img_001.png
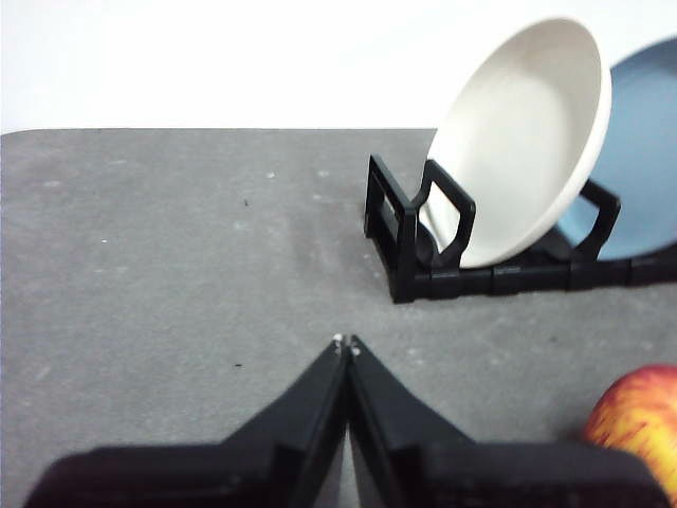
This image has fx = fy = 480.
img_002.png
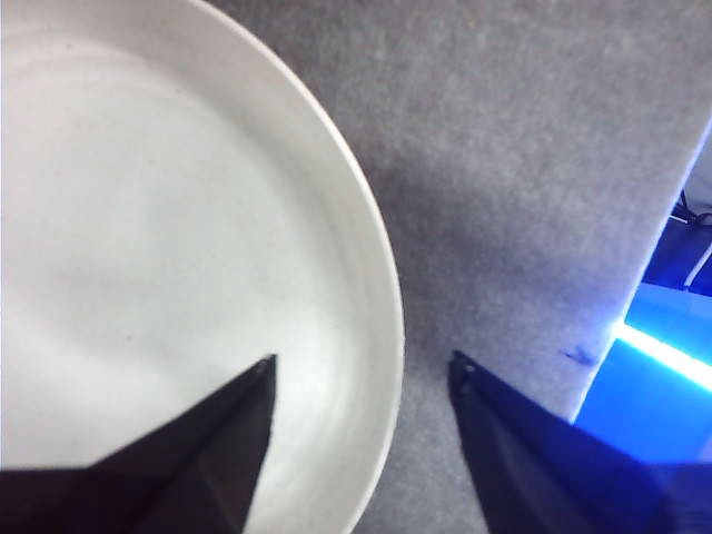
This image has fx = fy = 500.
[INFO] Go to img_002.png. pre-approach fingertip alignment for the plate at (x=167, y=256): left 6.5 centimetres; up 1.7 centimetres
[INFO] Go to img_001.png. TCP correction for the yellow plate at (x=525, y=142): right 14.5 centimetres; up 1.9 centimetres
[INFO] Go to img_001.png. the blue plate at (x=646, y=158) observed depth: 41.5 centimetres
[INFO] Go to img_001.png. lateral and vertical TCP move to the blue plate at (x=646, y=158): right 25.7 centimetres; up 0.4 centimetres
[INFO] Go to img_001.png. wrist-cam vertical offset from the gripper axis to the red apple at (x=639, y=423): down 6.0 centimetres
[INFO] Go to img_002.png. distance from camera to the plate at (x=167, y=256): 16.5 centimetres
